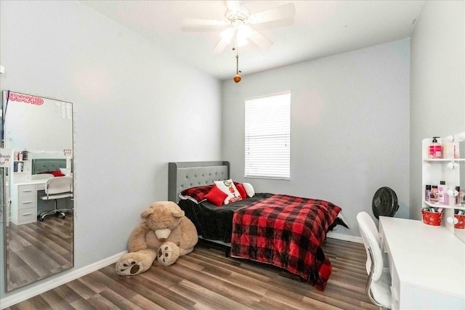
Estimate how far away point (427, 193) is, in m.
1.886
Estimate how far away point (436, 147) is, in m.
1.802
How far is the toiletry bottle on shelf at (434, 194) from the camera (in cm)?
181.1
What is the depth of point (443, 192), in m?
1.735
